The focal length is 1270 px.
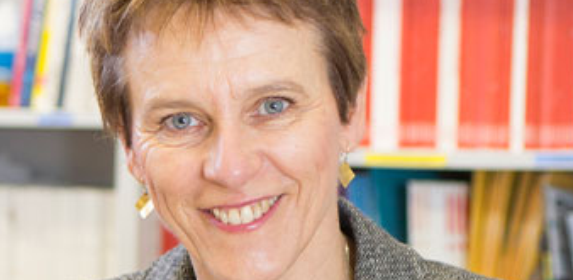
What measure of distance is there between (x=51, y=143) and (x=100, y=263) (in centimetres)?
47

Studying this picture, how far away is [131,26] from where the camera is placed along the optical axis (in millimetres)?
1313

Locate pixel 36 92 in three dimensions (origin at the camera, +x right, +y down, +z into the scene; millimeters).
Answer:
(-459, -87, 2319)

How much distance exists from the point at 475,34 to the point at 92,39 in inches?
33.6

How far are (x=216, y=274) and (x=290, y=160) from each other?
149 mm

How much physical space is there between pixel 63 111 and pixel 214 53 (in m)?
1.07

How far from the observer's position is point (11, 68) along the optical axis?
7.92ft

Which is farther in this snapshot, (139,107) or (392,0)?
(392,0)

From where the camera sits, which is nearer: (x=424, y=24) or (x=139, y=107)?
(x=139, y=107)

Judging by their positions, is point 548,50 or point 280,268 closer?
point 280,268

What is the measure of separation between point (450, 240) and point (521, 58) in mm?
323

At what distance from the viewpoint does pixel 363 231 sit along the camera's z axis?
4.63 feet

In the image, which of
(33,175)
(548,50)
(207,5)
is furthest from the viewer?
(33,175)

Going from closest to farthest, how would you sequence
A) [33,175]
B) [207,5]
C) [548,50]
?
[207,5], [548,50], [33,175]

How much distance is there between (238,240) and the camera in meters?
1.32

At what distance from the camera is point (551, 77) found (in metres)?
2.00

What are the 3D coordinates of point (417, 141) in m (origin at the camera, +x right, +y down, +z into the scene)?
(0.21, 0.00, 2.07)

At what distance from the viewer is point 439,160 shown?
200cm

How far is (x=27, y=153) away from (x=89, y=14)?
4.67 feet

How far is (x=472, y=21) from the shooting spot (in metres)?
2.05

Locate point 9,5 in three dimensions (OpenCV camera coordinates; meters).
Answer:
(-0.54, -0.26, 2.45)

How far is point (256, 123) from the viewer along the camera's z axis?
1.30 metres

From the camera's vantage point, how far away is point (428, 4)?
208cm
